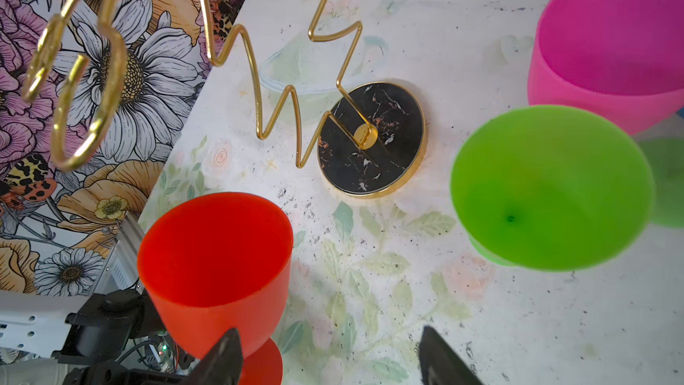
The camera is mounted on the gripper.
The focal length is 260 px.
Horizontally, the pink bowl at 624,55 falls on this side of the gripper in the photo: right
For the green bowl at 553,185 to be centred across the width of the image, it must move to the left.
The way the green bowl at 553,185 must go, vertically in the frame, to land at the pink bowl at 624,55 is up.
